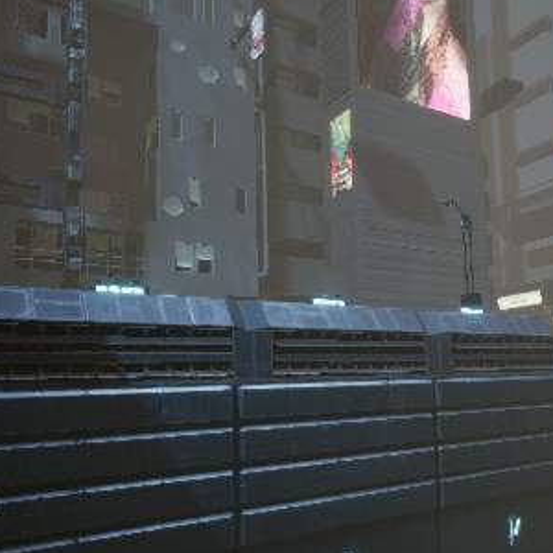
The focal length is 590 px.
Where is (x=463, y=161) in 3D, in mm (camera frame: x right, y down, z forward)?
(11147, -6710, 34017)

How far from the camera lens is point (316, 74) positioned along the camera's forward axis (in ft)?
112

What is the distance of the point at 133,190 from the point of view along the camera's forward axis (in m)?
31.5

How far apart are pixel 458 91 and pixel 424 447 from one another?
27.7 metres

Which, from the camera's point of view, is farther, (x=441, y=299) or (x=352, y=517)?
(x=441, y=299)

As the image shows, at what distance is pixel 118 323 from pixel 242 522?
518cm

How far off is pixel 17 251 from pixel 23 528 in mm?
15878

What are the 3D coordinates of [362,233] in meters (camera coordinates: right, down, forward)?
(4.50, -2.11, 29.82)

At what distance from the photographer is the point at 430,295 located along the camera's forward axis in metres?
31.1

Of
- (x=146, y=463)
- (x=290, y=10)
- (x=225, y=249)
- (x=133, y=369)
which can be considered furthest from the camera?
(x=290, y=10)

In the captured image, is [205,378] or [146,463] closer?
[146,463]

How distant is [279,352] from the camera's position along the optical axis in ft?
49.3

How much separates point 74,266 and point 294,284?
11527 mm

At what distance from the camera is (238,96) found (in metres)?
29.8

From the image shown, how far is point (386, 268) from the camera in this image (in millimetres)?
30120

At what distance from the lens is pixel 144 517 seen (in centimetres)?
1231

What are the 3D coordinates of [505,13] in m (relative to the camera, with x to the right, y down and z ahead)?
(23.49, -26.42, 58.98)

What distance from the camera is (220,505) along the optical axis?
13.0m

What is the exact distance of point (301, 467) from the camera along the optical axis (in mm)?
13991

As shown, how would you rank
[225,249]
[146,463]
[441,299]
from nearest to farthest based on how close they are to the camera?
[146,463] < [225,249] < [441,299]

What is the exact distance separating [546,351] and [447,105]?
74.6ft

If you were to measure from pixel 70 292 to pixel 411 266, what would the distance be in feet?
68.6

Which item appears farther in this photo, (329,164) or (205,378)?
(329,164)
